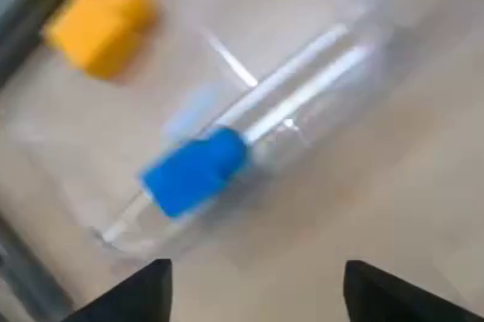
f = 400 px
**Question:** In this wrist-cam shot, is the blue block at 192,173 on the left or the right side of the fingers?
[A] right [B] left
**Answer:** [B] left

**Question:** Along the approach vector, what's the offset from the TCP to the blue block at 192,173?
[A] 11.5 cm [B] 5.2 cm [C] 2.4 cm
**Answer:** [A] 11.5 cm

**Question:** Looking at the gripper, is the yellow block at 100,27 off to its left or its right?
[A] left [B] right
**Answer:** [A] left

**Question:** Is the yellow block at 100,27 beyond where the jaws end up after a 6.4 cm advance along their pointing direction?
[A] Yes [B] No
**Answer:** [A] Yes

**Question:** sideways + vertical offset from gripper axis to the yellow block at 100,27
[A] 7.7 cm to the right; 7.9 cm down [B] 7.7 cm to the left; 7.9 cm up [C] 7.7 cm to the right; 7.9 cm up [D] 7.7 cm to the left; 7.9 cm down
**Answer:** [B] 7.7 cm to the left; 7.9 cm up

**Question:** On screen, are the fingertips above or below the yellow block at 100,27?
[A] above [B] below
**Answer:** [B] below

